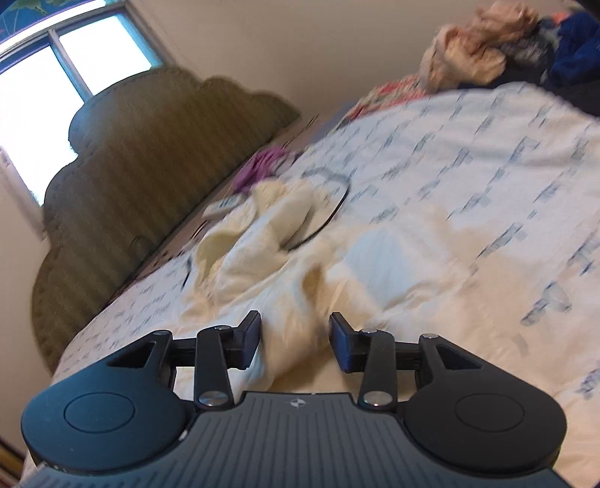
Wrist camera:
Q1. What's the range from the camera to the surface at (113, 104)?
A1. 0.959 m

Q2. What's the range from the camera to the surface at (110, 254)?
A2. 0.941 m

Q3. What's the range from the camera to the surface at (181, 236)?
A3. 1.065 m

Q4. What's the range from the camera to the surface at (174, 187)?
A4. 1.188 m

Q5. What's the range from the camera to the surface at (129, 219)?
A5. 1.017 m

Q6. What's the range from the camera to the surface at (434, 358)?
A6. 0.071 m

